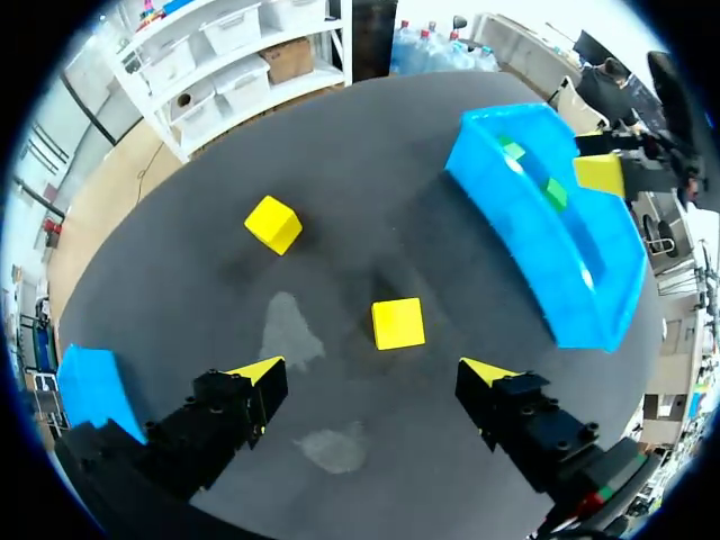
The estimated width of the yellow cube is 3.1 centimetres.
